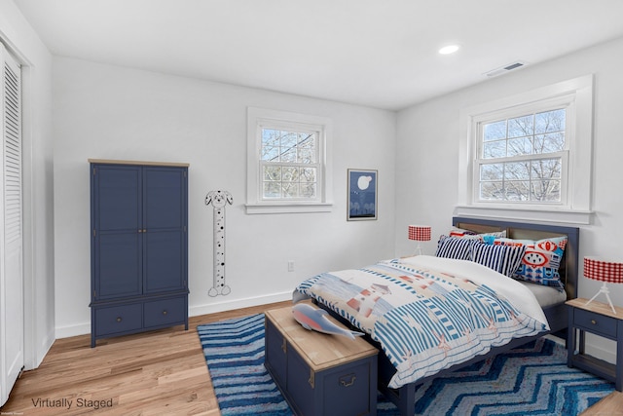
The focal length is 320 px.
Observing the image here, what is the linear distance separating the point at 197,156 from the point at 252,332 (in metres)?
1.89

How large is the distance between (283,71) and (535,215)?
9.23 ft

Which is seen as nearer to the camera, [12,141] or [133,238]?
[12,141]

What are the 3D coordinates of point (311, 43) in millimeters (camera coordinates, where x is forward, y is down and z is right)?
(2594, -1336, -4)

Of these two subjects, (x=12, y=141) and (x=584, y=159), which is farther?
(x=584, y=159)

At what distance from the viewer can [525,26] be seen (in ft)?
7.63

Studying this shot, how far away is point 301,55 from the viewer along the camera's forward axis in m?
2.81

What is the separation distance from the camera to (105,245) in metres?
2.75

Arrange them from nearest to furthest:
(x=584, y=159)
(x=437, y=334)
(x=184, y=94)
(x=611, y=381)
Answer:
(x=437, y=334), (x=611, y=381), (x=584, y=159), (x=184, y=94)

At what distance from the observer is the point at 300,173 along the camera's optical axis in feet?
13.4

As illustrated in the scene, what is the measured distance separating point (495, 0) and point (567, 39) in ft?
3.20

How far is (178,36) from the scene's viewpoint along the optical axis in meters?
2.49

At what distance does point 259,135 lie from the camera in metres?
3.78

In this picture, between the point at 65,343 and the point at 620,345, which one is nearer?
the point at 620,345

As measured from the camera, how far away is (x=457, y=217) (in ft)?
12.3

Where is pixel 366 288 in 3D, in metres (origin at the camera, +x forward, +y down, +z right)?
(2.25, 0.57, 0.39)

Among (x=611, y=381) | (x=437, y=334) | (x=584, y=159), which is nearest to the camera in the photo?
(x=437, y=334)

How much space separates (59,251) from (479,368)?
369 centimetres

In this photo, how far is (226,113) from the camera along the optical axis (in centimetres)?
354

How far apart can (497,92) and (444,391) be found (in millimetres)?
2911

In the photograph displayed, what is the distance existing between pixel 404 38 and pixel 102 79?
2734mm

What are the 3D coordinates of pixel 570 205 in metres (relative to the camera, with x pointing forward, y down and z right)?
(2.82, -0.03, 2.29)

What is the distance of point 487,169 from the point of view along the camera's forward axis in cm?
358
